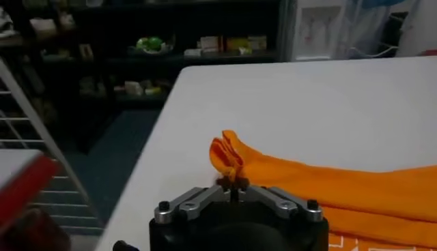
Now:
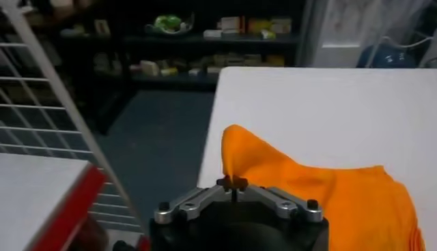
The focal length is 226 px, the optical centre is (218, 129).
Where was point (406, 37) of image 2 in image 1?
[372, 49]
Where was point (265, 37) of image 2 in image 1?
[242, 53]
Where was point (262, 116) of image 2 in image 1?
[215, 102]
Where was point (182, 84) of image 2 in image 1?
hidden
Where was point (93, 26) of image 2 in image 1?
[78, 50]
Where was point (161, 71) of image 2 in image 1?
[145, 91]
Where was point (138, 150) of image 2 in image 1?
[119, 167]
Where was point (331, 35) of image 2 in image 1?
[303, 48]
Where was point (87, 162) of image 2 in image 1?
[37, 152]
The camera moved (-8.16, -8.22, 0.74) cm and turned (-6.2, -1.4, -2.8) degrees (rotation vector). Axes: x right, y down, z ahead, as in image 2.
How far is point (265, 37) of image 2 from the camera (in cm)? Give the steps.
Same point in image 1: (242, 53)
Lens distortion: small
Corrected for the turn = (242, 53) rotated by (6.2, 1.4, 2.8) degrees = (253, 26)
Parallax in x = 253 - 265 = -12 px
Pixels from centre = 253 - 218 = 35 px
Depth = (focal length × move right - pixels from centre × move ahead) / parallax = (226 × (-8.16) - 35 × 0.74) / (-12) = (-1844.16 - 25.9) / (-12) = -1870.06 / (-12) = 155.8 cm
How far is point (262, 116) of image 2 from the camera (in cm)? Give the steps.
Same point in image 1: (215, 102)
Lens distortion: small
Corrected for the turn = (215, 102) rotated by (6.2, 1.4, 2.8) degrees = (222, 77)
Parallax in x = 222 - 262 = -40 px
Pixels from centre = 222 - 218 = 4 px
Depth = (focal length × move right - pixels from centre × move ahead) / parallax = (226 × (-8.16) - 4 × 0.74) / (-40) = (-1844.16 - 2.96) / (-40) = -1847.12 / (-40) = 46.2 cm
